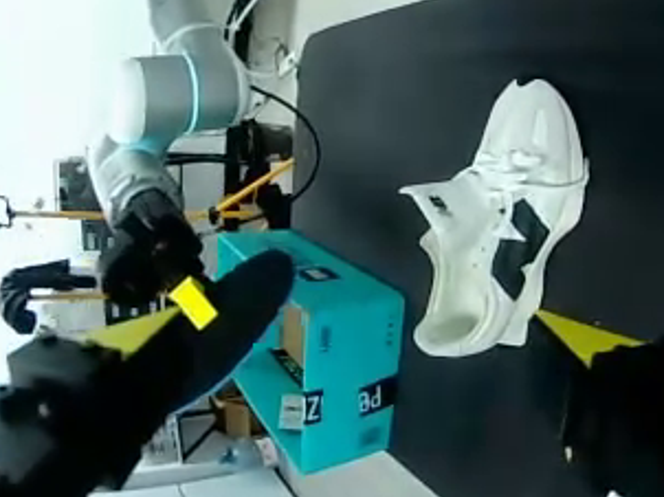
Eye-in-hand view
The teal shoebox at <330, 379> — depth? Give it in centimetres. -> about 61.9 centimetres
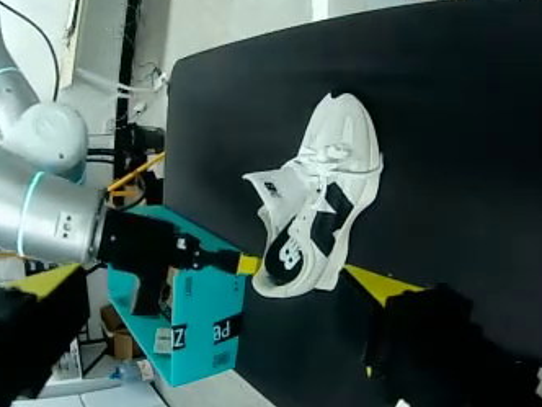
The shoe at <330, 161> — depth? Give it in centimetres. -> about 41.3 centimetres
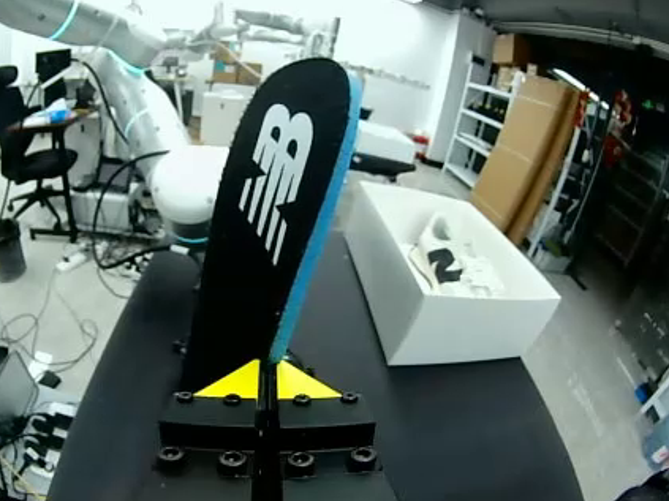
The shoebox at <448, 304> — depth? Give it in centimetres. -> about 41.9 centimetres
